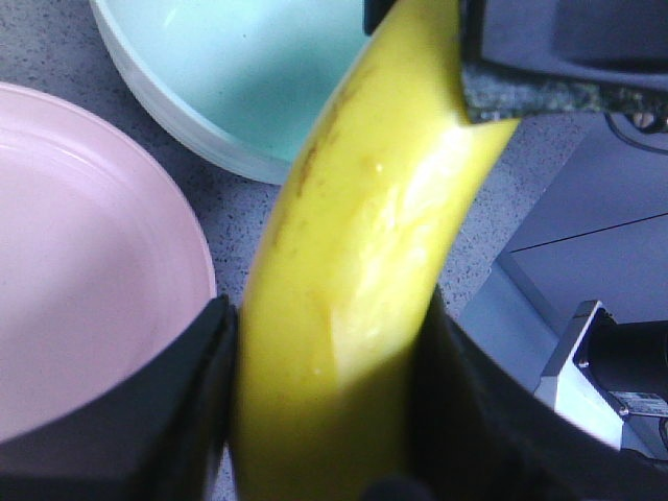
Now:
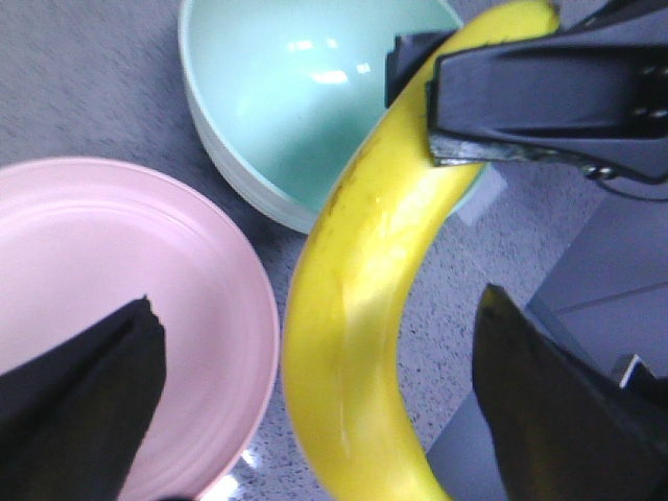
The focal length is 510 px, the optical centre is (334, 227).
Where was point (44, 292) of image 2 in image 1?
out of view
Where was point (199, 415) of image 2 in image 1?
hidden
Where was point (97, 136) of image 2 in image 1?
out of view
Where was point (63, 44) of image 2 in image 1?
out of view
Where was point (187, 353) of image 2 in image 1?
[102, 320]
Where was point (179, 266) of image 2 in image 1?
[89, 216]
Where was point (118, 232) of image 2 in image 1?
[8, 173]
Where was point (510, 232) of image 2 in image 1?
hidden
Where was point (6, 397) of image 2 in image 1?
on the gripper
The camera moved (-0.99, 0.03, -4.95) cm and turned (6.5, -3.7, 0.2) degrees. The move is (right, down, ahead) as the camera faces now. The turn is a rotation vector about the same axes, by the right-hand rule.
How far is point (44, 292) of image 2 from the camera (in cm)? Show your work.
Same point in image 1: out of view, so can't triangulate
Estimated depth ≈ 27.9 cm
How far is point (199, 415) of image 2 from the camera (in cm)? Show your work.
Same point in image 1: hidden, so can't triangulate
Estimated depth ≈ 28.6 cm
